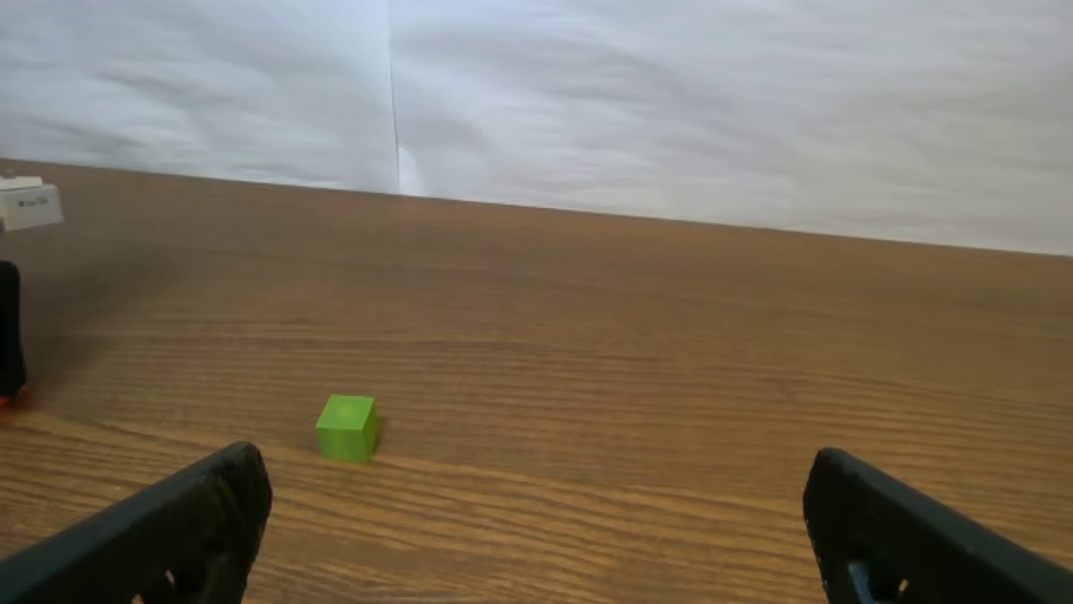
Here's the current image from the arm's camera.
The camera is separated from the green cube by 30.6 cm.
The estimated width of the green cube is 3.3 cm.
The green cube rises 2.4 cm from the table.
